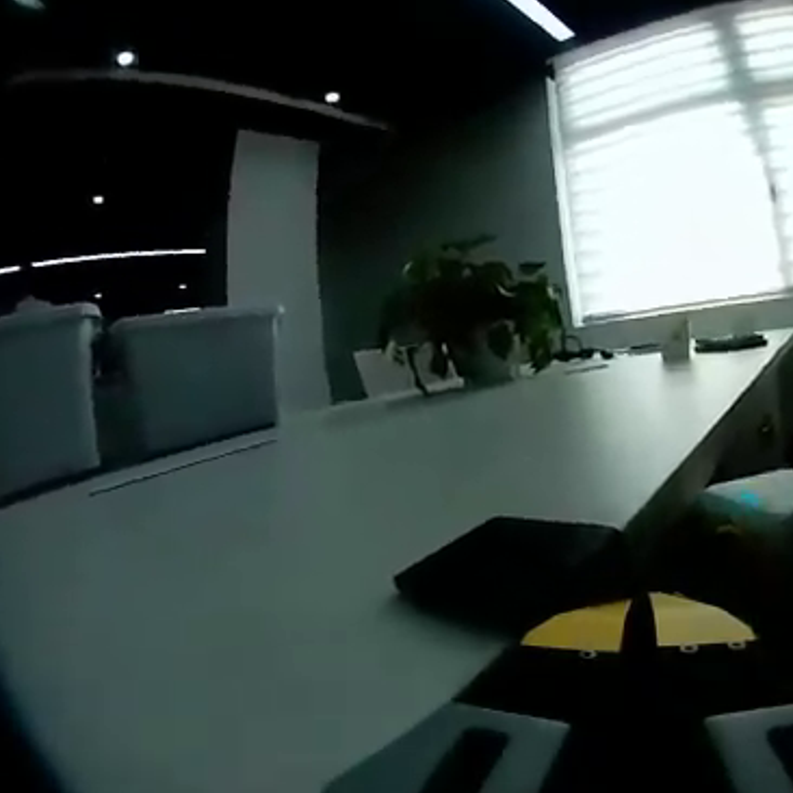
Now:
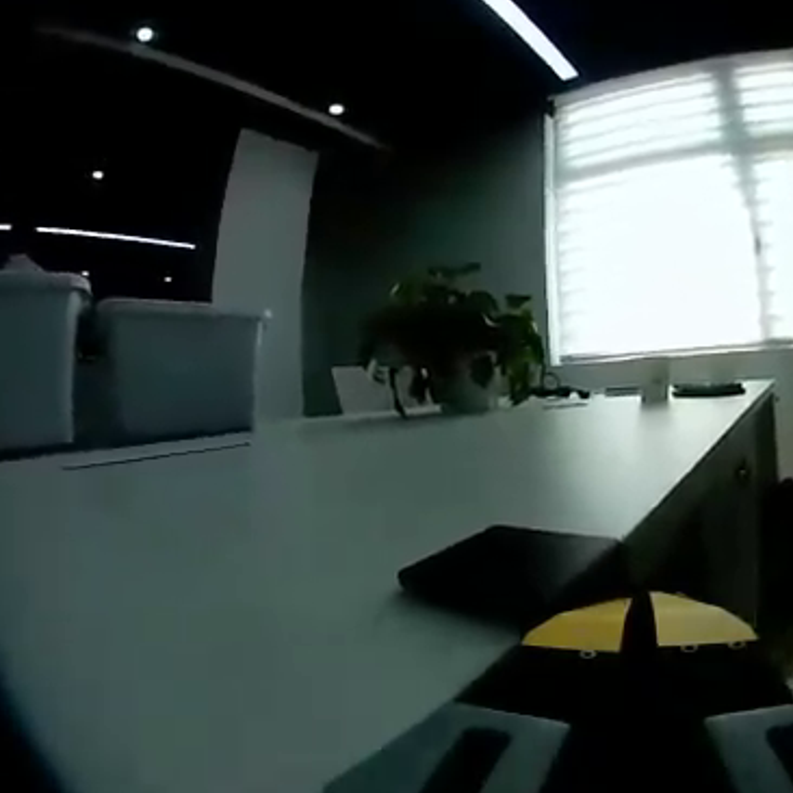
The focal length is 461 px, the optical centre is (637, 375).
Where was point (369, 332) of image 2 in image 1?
[385, 314]
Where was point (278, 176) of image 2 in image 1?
[281, 171]
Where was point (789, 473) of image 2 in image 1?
out of view
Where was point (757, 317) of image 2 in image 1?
[777, 264]
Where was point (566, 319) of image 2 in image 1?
[585, 280]
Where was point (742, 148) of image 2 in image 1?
[749, 95]
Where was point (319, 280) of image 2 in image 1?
[334, 266]
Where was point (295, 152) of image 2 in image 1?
[296, 146]
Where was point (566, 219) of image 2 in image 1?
[577, 180]
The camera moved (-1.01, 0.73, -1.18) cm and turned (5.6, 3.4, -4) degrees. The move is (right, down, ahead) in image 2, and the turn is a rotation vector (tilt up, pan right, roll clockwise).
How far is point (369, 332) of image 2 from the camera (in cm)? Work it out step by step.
Same point in image 1: (385, 314)
Lens distortion: too large to triangulate
Depth by eye ≈ 84.5 cm
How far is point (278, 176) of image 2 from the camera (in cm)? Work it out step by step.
Same point in image 1: (281, 171)
Lens distortion: too large to triangulate
Depth by eye ≈ 221.5 cm
